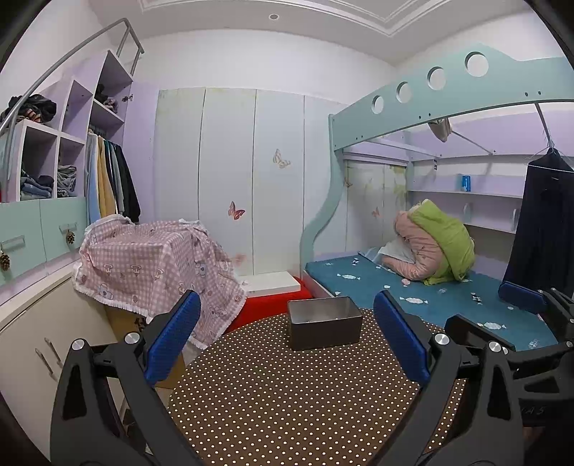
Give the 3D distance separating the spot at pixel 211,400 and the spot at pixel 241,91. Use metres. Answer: Around 1.8 metres
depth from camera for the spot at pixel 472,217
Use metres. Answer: Around 1.3 metres
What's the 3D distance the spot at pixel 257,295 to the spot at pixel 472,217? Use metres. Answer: Around 1.7 metres
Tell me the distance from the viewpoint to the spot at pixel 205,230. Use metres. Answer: Around 1.3 metres
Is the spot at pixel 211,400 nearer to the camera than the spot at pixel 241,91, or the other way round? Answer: The spot at pixel 211,400
